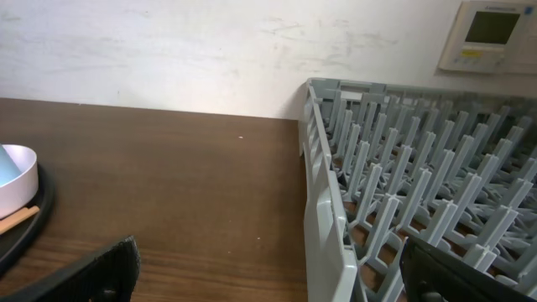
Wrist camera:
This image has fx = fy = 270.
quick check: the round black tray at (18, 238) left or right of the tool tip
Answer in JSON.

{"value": "left"}

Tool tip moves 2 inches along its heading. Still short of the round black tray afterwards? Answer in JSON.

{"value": true}

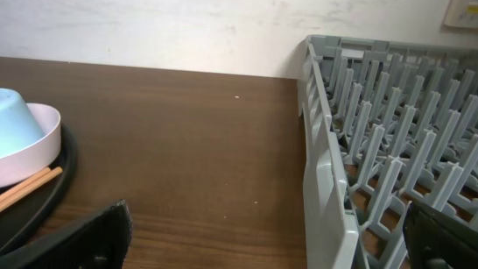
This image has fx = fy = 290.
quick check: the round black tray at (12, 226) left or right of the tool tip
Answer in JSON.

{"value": "left"}

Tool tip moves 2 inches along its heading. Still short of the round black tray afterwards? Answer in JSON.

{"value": true}

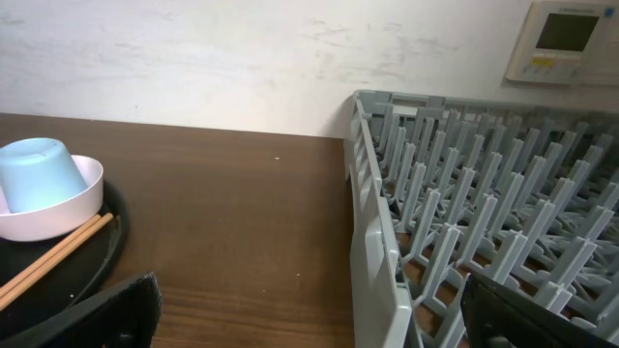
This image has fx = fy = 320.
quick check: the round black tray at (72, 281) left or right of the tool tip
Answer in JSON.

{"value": "left"}

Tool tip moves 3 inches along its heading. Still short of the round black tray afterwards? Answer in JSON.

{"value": true}

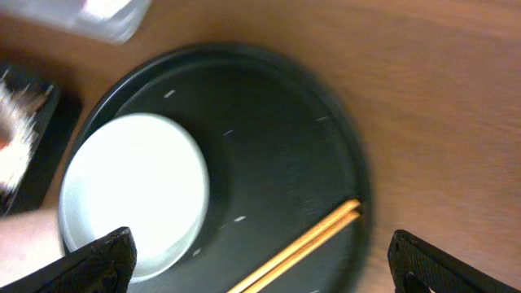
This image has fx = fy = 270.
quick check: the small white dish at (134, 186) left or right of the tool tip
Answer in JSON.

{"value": "left"}

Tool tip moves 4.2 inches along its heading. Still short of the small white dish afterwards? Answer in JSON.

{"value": true}

